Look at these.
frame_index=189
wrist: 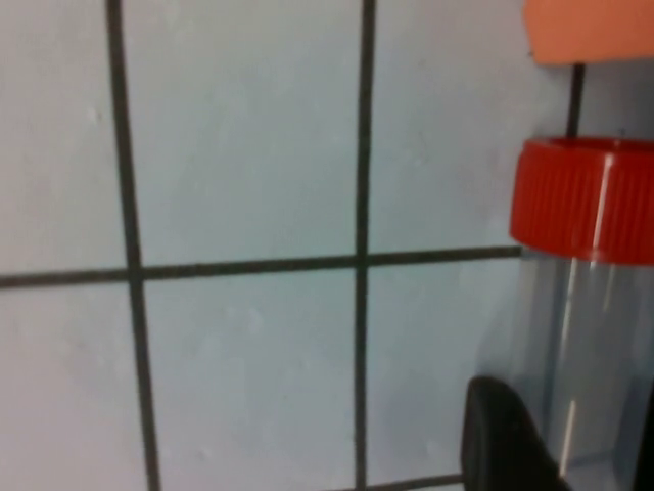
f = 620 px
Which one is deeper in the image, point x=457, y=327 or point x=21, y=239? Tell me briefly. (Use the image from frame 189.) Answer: Farther: point x=457, y=327
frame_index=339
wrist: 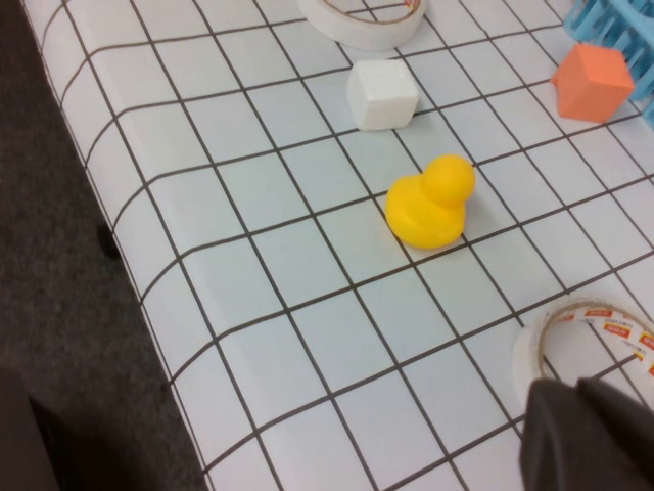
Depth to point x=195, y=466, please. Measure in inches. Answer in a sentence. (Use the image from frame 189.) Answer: It's about 5.4 in away.
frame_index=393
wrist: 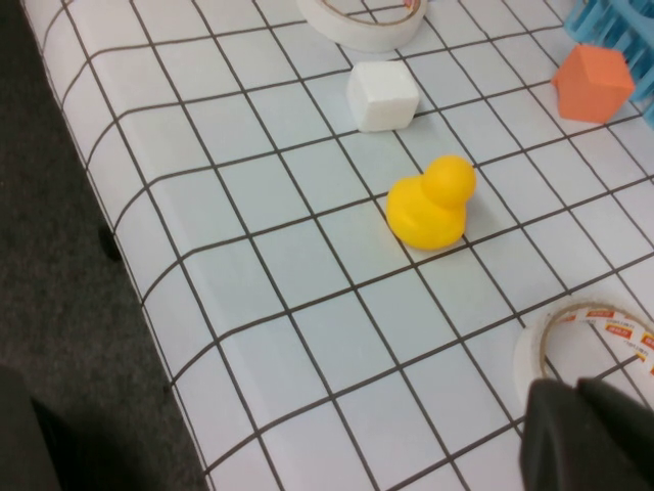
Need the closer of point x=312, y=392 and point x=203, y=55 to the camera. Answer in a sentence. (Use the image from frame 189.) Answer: It's point x=203, y=55.
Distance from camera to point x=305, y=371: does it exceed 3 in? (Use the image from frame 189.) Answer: yes
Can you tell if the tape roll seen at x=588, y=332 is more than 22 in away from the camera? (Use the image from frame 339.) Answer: no
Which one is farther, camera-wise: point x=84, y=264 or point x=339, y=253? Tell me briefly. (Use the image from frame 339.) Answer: point x=84, y=264
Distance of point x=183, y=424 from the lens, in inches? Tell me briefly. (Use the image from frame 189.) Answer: Close to 5.3 in.
